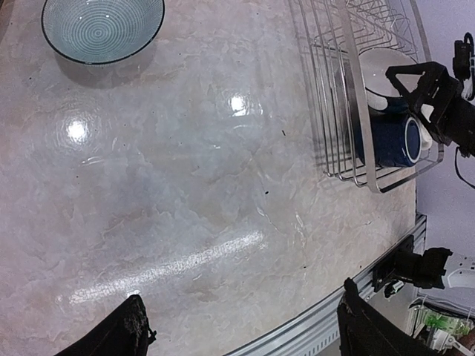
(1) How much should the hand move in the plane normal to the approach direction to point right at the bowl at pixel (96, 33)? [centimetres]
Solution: To center the bowl at pixel (96, 33) on the tool axis, the gripper moves 15.0 cm to the left and 12.9 cm up.
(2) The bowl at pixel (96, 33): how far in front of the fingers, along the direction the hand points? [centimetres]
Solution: Something like 20.3 cm.
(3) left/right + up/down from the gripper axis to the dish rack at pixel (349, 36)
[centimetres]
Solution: It's 13.2 cm to the right and 12.4 cm up.
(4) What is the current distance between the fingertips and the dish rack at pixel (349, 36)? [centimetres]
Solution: 30.6 cm away.
